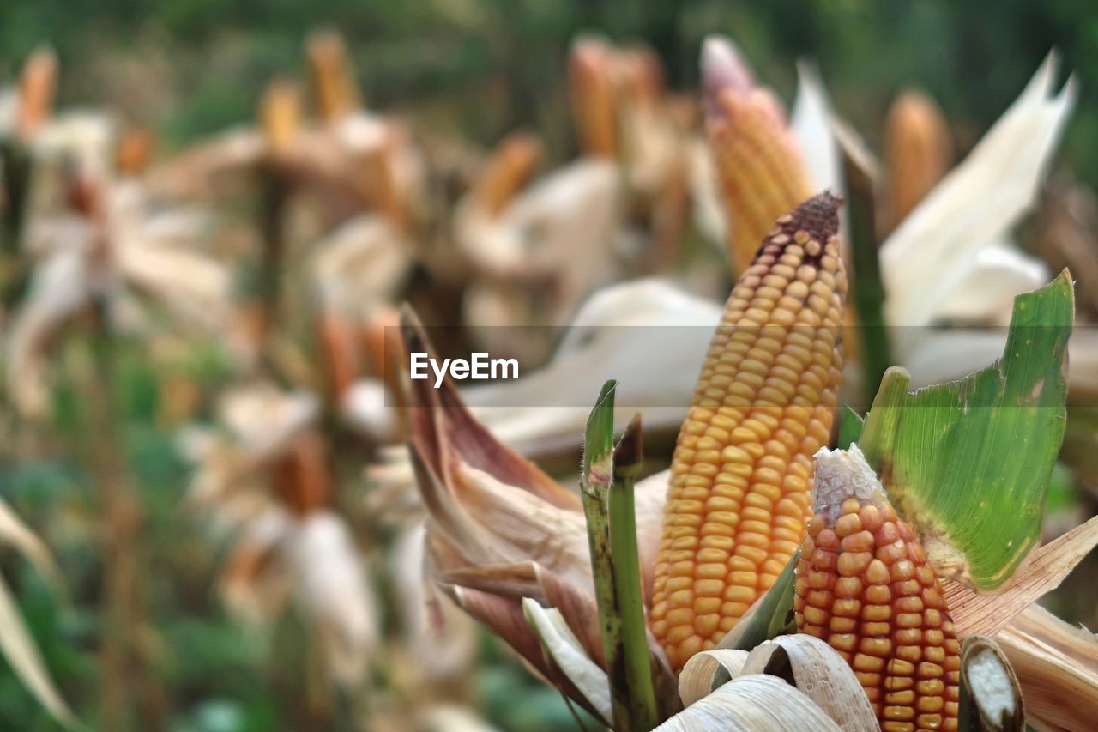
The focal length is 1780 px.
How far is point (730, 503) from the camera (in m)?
0.574
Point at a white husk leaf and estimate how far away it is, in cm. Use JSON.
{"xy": [973, 203], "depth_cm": 81.8}
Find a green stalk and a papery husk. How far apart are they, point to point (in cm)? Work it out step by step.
Green stalk: pixel (603, 548), depth ≈ 54.0 cm
Papery husk: pixel (487, 485), depth ≈ 64.6 cm
Difference in the image plane ≈ 4.1 cm
Depth difference = 64.6 - 54.0 = 10.6 cm
Total distance = √(difference in the image plane² + depth difference²) = √(4.1² + 10.6²) = 11.4 cm
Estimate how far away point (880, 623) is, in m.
0.528
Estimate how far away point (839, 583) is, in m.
0.526
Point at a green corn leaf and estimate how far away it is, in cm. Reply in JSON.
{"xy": [980, 444], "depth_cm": 51.9}
